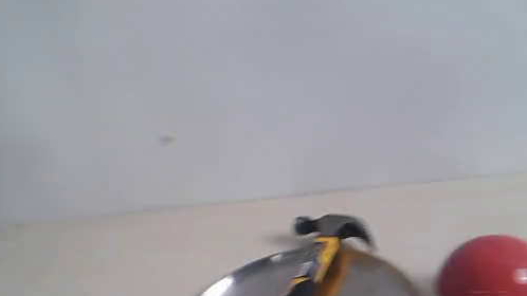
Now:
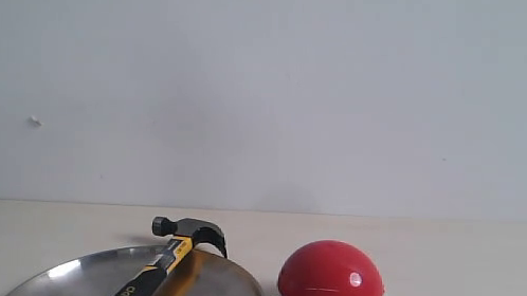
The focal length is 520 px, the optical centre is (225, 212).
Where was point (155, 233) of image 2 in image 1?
[297, 233]
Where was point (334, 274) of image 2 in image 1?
[500, 274]
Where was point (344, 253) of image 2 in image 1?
[509, 249]
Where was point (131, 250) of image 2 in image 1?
[277, 256]
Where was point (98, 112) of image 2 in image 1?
[218, 122]
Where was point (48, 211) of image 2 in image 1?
[192, 221]
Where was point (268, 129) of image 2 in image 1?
[393, 104]
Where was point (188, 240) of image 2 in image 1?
[334, 240]
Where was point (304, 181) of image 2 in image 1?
[443, 148]
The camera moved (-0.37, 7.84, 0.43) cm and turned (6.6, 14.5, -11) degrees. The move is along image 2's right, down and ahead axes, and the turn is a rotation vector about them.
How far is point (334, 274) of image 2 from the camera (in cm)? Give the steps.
Match in image 1: (500, 274)
Lens distortion: small
Without the rotation = (500, 274) rotated by (-6.6, -14.5, 11) degrees = (333, 364)
Shift in y = 364 - 274 = 90 px
Pixels from centre = 364 - 212 = 152 px
Depth = (focal length × move down - pixels from centre × move ahead) / shift = (520 × 7.84 - 152 × 0.43) / 90 = (4076.8 - 65.36) / 90 = 4011.44 / 90 = 44.6 cm
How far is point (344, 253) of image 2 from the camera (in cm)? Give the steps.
Match in image 1: (509, 249)
Lens distortion: small
Without the rotation = (509, 249) rotated by (-6.6, -14.5, 11) degrees = (344, 341)
Shift in y = 341 - 253 = 88 px
Pixels from centre = 341 - 212 = 129 px
Depth = (focal length × move down - pixels from centre × move ahead) / shift = (520 × 7.84 - 129 × 0.43) / 88 = (4076.8 - 55.47) / 88 = 4021.33 / 88 = 45.7 cm
